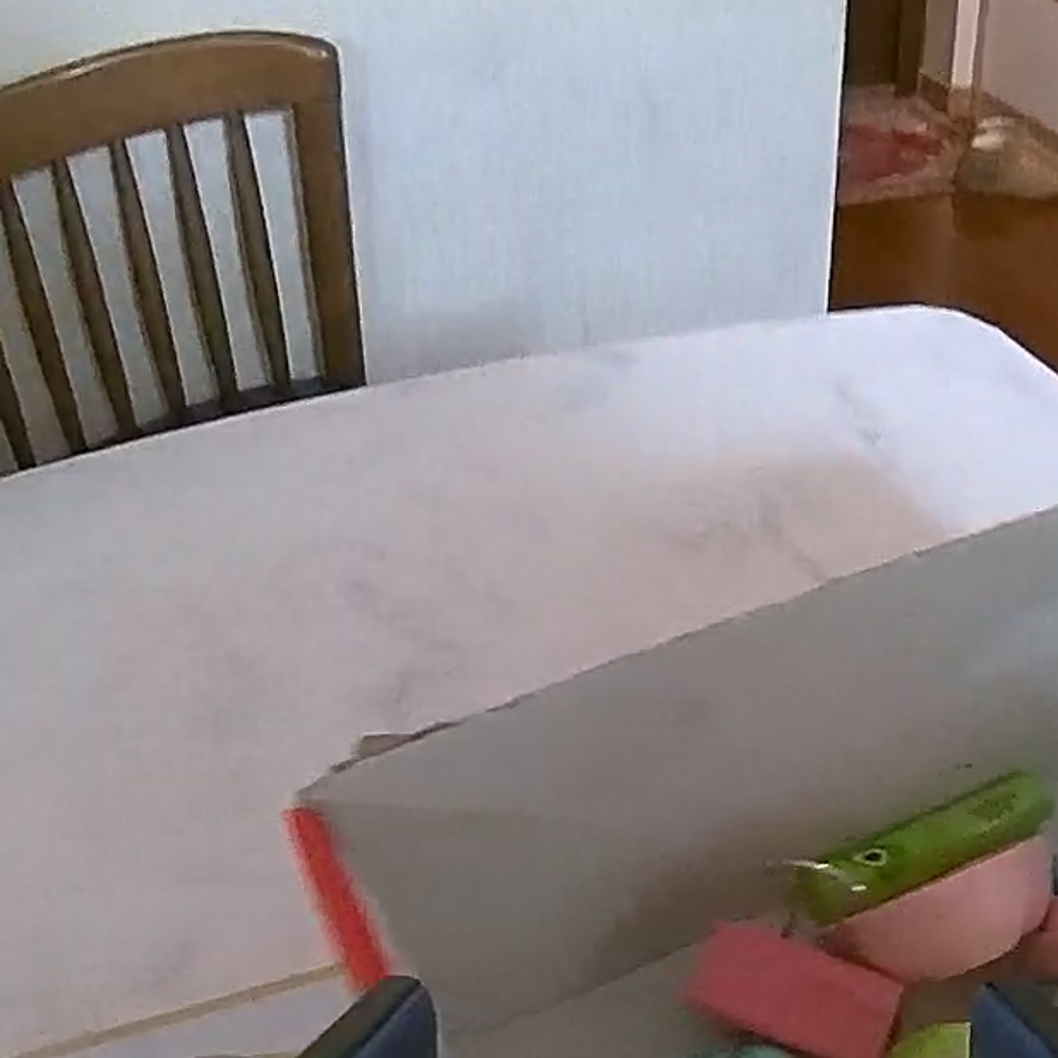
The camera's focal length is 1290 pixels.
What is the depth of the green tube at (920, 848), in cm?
38.4
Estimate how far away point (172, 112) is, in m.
0.952
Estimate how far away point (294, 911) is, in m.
0.361
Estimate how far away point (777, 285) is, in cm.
138.1
